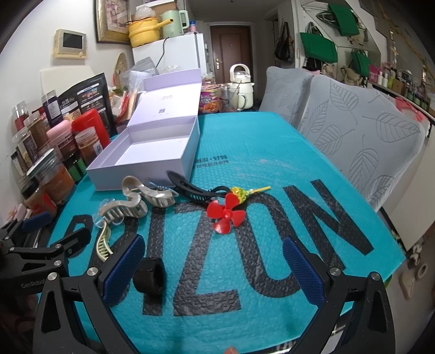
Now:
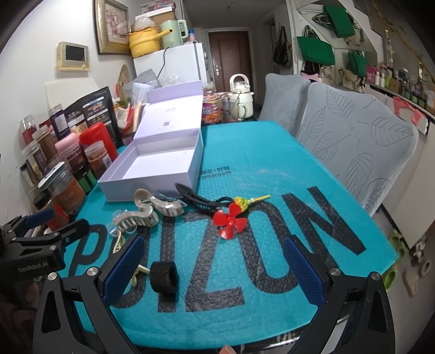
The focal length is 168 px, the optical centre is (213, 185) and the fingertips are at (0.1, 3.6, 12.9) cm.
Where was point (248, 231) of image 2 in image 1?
[247, 225]
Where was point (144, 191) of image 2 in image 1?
[133, 179]
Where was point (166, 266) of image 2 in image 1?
[150, 264]
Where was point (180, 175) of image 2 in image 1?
[173, 162]
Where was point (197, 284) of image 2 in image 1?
[187, 284]
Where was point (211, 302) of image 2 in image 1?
[203, 305]
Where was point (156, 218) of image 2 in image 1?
[145, 209]
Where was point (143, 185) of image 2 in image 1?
[132, 172]
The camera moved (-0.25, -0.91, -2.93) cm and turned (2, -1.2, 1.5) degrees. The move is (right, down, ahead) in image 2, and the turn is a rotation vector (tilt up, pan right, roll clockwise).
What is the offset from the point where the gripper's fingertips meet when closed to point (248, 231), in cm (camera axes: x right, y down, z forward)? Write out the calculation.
Same point in image 1: (247, 225)
Lens distortion: small
With the camera's turn undone = (247, 225) rotated by (-2, 1.2, -1.5) degrees = (252, 230)
Shift in x = 252 - 248 = 4 px, too small to triangulate
Estimated depth ≈ 25.1 cm
Right of the camera ≈ 5.5 cm
Down from the camera ≈ 7.1 cm
From the fingertips = (right, down, depth) - fingertips = (5.5, 7.1, 25.1) - (0.1, 3.6, 12.9) = (5.4, 3.5, 12.2) cm
If I closed now, would that point be between the fingertips? no
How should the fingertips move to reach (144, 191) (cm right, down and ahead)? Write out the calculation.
Same point in image 1: (133, 179)
Lens distortion: small
With the camera's turn undone = (133, 179) rotated by (-2, 1.2, -1.5) degrees = (137, 187)
Shift in x = 137 - 144 = -7 px, too small to triangulate
Estimated depth ≈ 28.4 cm
Right of the camera ≈ -12.5 cm
Down from the camera ≈ 1.1 cm
From the fingertips = (right, down, depth) - fingertips = (-12.5, 1.1, 28.4) - (0.1, 3.6, 12.9) = (-12.6, -2.5, 15.5) cm
If I closed now, would that point be between the fingertips? no
